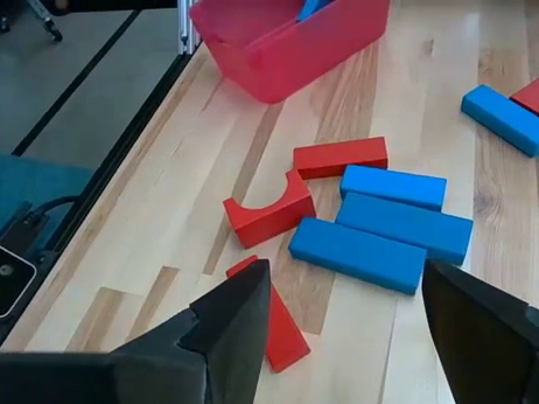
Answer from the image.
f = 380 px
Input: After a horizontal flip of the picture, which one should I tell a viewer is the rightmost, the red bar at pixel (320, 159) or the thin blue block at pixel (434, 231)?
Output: The red bar.
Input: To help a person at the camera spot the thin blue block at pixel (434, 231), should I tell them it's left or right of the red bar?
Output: Right.
